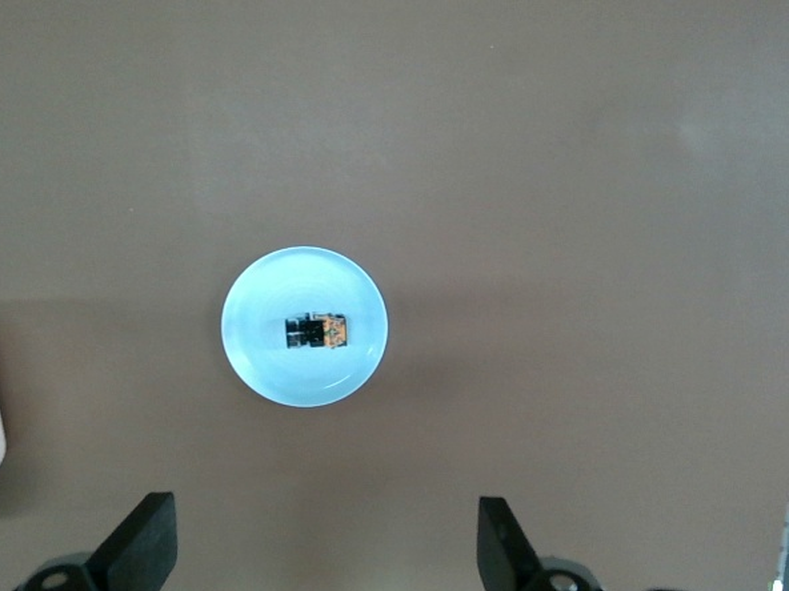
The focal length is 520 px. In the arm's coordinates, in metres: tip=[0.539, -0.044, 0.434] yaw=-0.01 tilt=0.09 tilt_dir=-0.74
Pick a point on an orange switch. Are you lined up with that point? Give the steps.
Orange switch: pixel (319, 330)
Spot straight below the gripper: (326, 307)
Gap right in the image ≈ -0.008 m
Gap up in the image ≈ -0.023 m
Image right, in the arm's axes = (cos(yaw), sin(yaw)) = (cos(-0.01), sin(-0.01)) = (1.000, -0.010)
Image up, in the arm's axes = (-sin(yaw), cos(yaw)) = (0.010, 1.000)
Move = gap right × image right + gap up × image up = -0.008 × (1.000, -0.010) + (-0.023) × (0.010, 1.000) = (-0.008, -0.023) m
Target = tip + move = (0.539, -0.044) + (-0.008, -0.023) = (0.531, -0.067) m
Distance to move = √((-0.008)² + (-0.023)²) = 0.024 m
Lined up (within 0.02 m)? 0.024 ≥ 0.02, so no
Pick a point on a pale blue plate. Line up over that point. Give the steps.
Pale blue plate: pixel (257, 364)
Spot straight below the gripper: (326, 307)
Gap right in the image ≈ -0.080 m
Gap up in the image ≈ -0.065 m
Image right, in the arm's axes = (cos(yaw), sin(yaw)) = (cos(-0.01), sin(-0.01)) = (1.000, -0.010)
Image up, in the arm's axes = (-sin(yaw), cos(yaw)) = (0.010, 1.000)
Move = gap right × image right + gap up × image up = -0.080 × (1.000, -0.010) + (-0.065) × (0.010, 1.000) = (-0.081, -0.064) m
Target = tip + move = (0.539, -0.044) + (-0.081, -0.064) = (0.458, -0.108) m
Distance to move = √((-0.081)² + (-0.064)²) = 0.103 m
Lined up before moving (within 0.02 m)? 0.103 ≥ 0.02, so no
